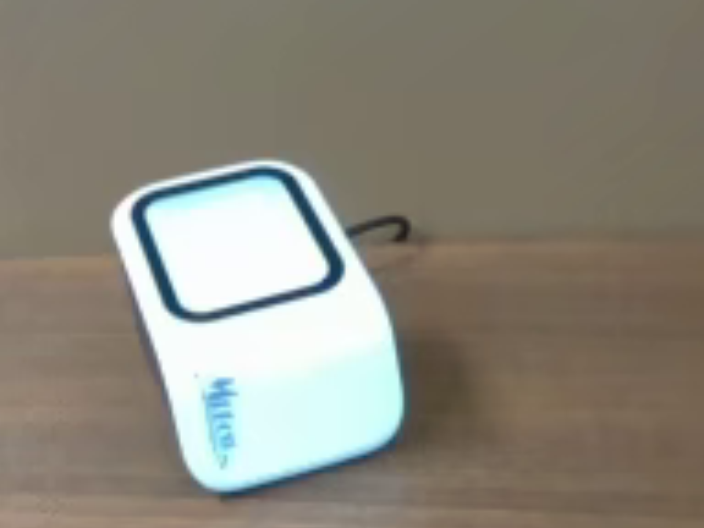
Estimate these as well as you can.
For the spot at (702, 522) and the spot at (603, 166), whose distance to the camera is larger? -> the spot at (603, 166)
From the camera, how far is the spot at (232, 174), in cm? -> 50.9 cm
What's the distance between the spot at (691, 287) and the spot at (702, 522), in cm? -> 17.7 cm
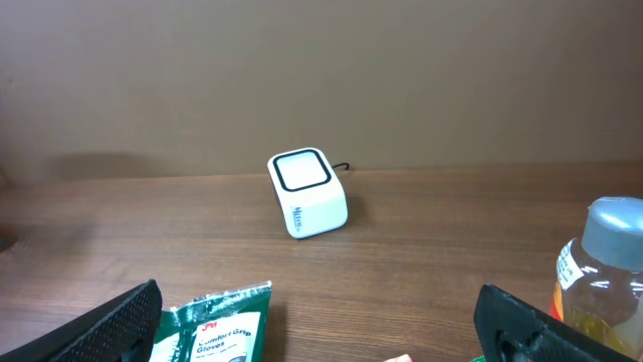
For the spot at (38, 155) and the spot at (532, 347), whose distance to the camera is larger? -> the spot at (38, 155)
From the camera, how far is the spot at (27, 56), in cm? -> 68.5 cm
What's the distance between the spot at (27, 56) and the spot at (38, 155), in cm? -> 24.7 cm
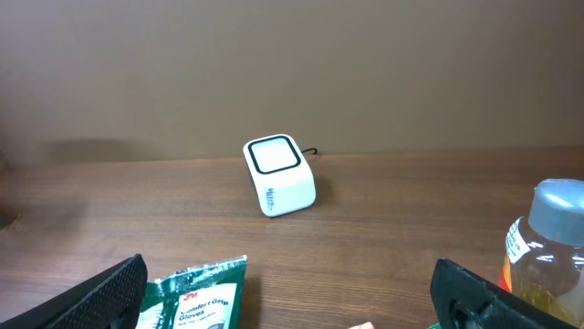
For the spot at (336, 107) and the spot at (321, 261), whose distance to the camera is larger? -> the spot at (336, 107)
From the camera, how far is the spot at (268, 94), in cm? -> 61.1 cm
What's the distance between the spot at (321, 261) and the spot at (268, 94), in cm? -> 37.3 cm
